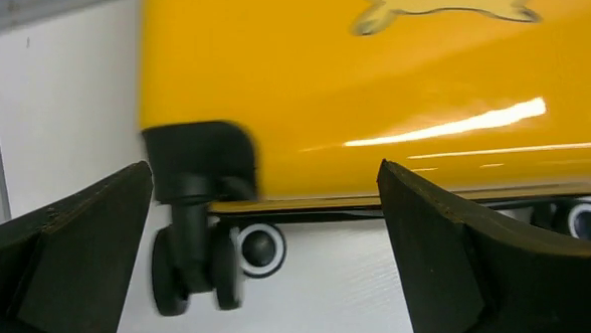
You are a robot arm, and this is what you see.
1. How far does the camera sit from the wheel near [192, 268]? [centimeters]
21.4 cm
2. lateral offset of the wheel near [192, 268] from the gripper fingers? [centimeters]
4.0 cm to the left
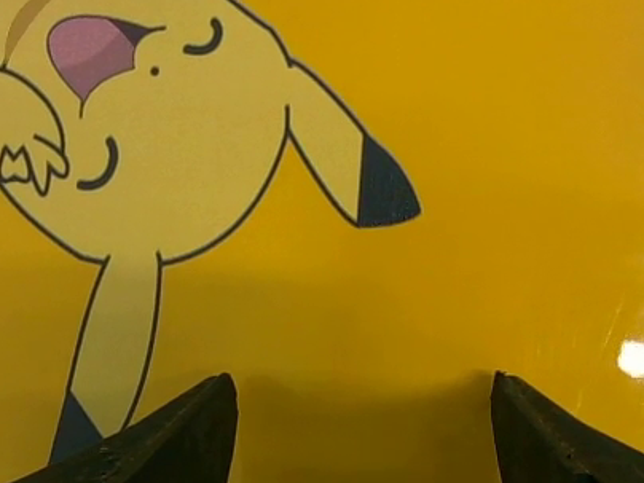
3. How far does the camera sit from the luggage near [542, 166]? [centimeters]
15.7 cm
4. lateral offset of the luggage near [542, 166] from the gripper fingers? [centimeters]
4.6 cm to the right
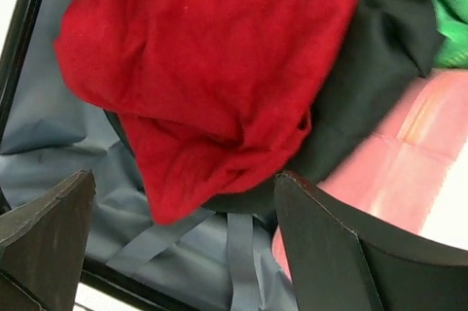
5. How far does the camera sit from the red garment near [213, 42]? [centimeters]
29.8 cm
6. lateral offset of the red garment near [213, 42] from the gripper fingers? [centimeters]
2.2 cm to the right
